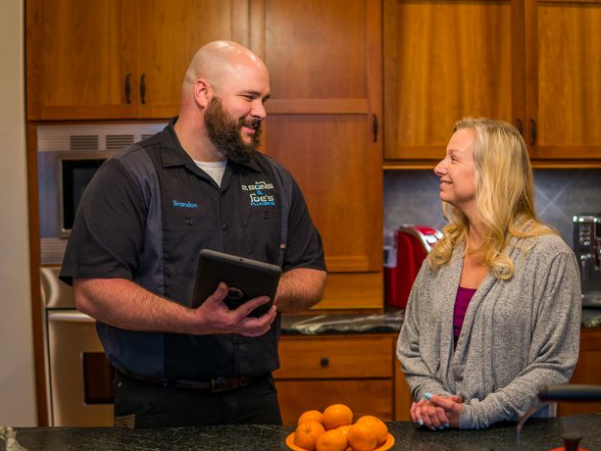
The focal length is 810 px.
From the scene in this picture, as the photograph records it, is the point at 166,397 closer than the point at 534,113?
Yes

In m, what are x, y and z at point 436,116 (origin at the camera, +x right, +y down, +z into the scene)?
(0.59, -0.47, 3.48)

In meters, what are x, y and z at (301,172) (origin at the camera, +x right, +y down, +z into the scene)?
(0.00, -0.23, 3.42)

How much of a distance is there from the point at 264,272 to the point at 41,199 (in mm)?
1994

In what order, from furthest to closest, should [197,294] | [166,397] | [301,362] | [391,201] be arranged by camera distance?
[391,201] → [301,362] → [166,397] → [197,294]

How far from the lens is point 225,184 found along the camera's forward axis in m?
2.16

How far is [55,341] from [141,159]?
154 centimetres

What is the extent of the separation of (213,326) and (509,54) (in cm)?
223

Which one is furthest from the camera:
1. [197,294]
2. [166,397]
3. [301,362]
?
[301,362]

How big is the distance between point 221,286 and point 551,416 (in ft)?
2.88

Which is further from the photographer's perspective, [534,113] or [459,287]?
[534,113]

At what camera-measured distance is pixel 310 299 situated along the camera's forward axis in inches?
86.3

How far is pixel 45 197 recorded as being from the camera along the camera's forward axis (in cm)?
338

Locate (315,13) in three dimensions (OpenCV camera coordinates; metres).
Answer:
(0.06, -0.89, 3.40)

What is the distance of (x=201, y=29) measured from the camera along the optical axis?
11.0 ft

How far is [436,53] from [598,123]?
792 millimetres

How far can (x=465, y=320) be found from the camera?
1.92m

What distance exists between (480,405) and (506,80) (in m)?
2.09

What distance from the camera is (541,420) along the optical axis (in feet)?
5.77

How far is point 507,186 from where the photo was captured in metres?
1.99

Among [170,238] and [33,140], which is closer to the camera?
[170,238]

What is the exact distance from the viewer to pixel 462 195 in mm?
2037

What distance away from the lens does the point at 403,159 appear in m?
3.51
